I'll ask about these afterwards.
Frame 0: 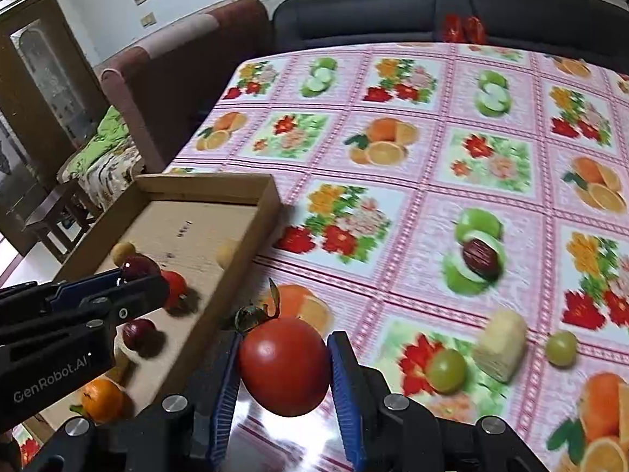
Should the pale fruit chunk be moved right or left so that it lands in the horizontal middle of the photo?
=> left
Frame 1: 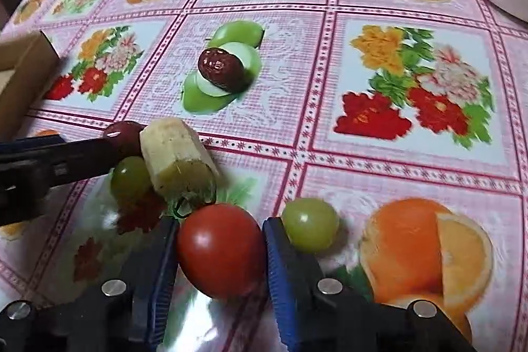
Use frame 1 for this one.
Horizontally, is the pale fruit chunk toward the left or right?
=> left
